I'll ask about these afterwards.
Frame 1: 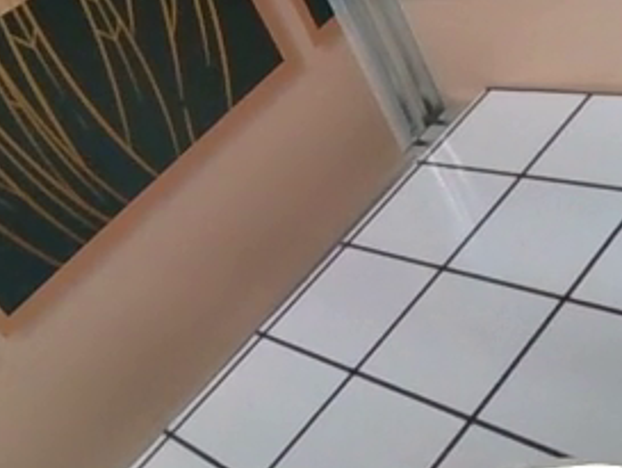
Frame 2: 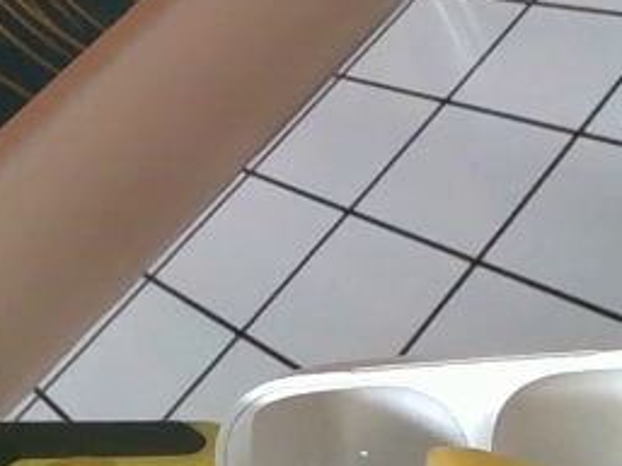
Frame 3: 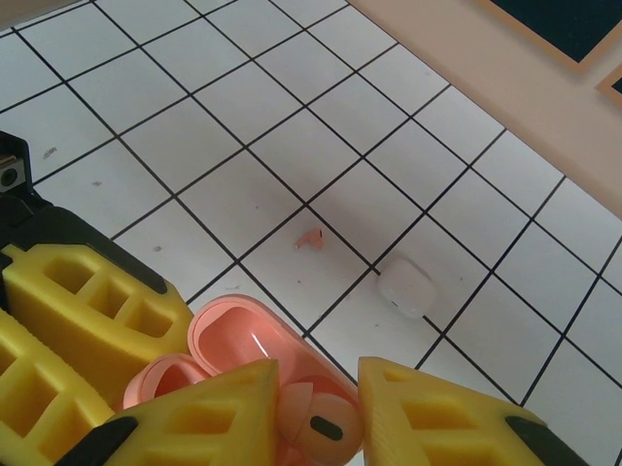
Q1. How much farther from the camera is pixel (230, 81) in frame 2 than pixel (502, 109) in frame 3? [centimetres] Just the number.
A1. 20.6

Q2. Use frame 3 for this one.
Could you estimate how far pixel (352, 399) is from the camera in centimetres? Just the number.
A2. 9.1

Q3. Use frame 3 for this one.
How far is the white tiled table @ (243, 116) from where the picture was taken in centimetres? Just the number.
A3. 46.3

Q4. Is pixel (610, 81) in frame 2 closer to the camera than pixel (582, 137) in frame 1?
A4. yep

